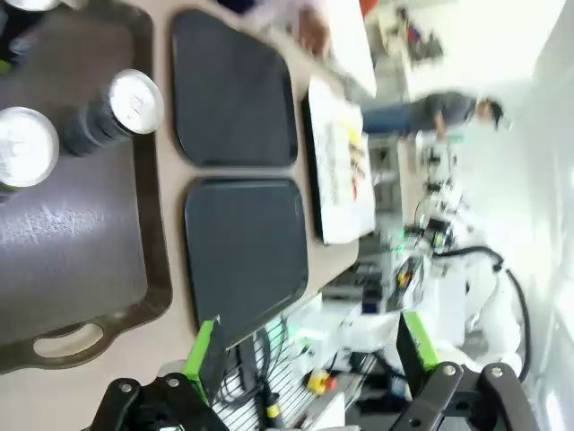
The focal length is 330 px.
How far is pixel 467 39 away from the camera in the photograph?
10.183ft

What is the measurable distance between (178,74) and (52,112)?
205 mm

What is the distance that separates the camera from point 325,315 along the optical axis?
1020 mm

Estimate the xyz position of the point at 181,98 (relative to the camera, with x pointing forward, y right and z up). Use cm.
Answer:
(42.9, -15.1, 17.5)

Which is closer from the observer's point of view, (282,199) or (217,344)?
(217,344)

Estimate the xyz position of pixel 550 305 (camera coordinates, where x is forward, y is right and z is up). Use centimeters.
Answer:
(265.8, 290.9, -94.6)

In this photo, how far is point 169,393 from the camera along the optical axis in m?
0.10

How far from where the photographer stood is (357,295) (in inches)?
114.08

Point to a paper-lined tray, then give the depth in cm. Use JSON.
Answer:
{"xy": [311, 180], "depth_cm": 77.6}

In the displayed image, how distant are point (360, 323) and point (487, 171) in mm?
3378

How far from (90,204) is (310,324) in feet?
2.78

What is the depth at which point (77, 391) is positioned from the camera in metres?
0.27

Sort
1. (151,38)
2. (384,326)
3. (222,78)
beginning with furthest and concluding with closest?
(384,326) → (222,78) → (151,38)

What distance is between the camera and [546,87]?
2.39m

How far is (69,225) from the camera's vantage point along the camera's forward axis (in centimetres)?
28.5

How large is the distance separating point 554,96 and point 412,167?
1817 mm

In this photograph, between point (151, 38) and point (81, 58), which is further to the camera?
point (151, 38)

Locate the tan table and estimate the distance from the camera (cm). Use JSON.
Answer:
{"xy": [166, 180], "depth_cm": 40.7}

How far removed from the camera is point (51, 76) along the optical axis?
25.7cm

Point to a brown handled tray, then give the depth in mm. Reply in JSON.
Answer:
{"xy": [73, 252], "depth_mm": 287}
